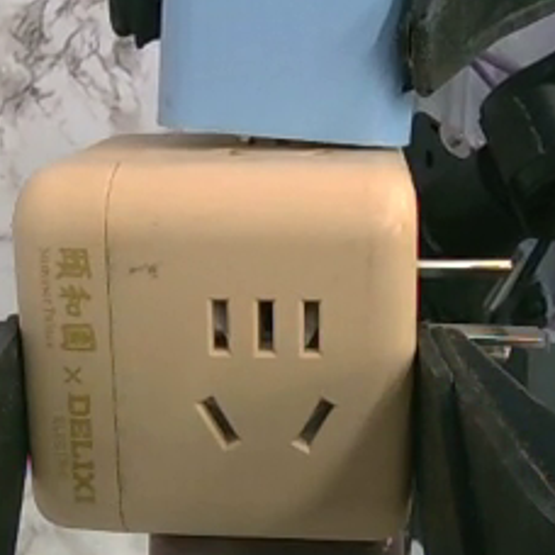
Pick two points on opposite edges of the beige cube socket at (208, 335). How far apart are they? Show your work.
Actual size ≈ 5.5 cm
Edge pixels: (24, 329), (415, 343)
Apparent size = √((415 - 24)² + (343 - 329)²) = 391 px
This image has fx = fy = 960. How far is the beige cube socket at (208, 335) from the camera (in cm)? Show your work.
Distance from the camera = focal length · actual size / apparent size = 960 · 5.5 / 391 = 13.5 cm
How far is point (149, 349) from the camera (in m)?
0.133
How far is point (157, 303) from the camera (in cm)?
13.2
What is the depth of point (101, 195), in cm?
13.3
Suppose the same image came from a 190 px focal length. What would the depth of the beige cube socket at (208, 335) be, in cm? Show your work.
Distance from the camera = focal length · actual size / apparent size = 190 · 5.5 / 391 = 2.7 cm
